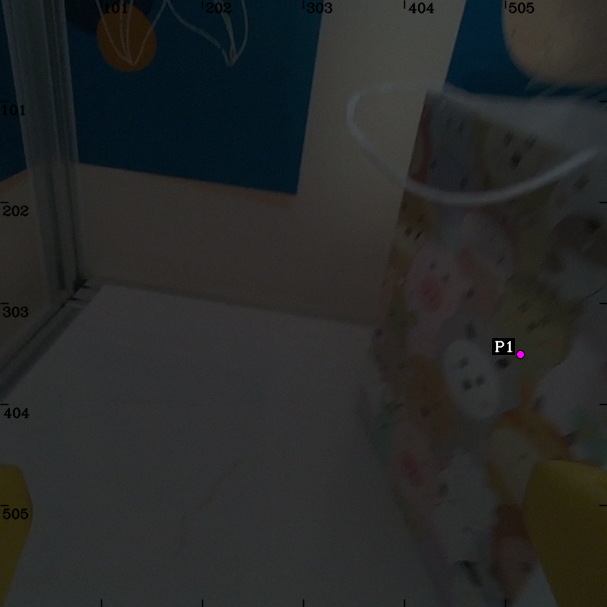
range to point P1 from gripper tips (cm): 19.3
